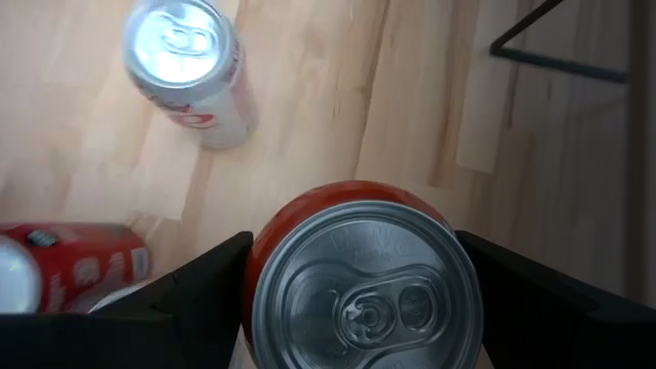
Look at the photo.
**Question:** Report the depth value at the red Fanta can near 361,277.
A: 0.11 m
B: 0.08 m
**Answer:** B

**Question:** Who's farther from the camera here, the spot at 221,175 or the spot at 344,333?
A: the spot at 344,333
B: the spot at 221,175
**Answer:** B

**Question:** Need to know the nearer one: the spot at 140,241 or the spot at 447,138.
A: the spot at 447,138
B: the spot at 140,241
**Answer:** B

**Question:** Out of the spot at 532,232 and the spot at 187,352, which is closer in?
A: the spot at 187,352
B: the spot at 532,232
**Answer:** A

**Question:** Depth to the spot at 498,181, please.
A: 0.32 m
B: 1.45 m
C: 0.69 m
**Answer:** A

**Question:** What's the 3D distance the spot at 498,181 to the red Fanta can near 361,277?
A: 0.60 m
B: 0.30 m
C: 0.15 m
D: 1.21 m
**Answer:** B

